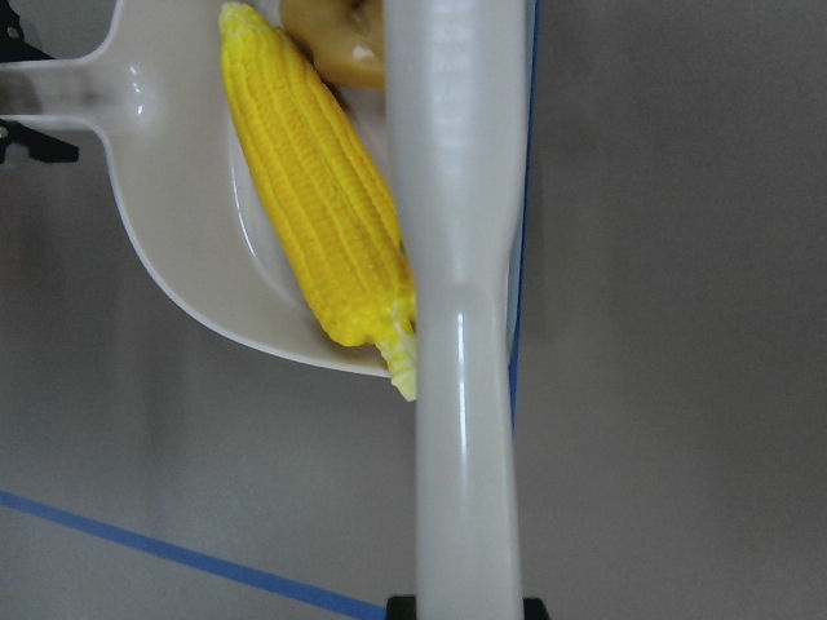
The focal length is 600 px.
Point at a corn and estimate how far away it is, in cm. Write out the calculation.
Pixel: (326, 199)
Edge pixels: (272, 222), (379, 174)
Span in pixels = sqrt((379 - 272)^2 + (222 - 174)^2) = 117 px
Actual span ≈ 4.9 cm
Depth = focal length * actual span / span in pixels = 600 * 4.9 / 117 = 25.1 cm
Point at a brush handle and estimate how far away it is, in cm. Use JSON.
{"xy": [455, 52], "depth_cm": 13.3}
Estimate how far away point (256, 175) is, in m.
0.253
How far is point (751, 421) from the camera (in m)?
0.227
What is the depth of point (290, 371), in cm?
31.3
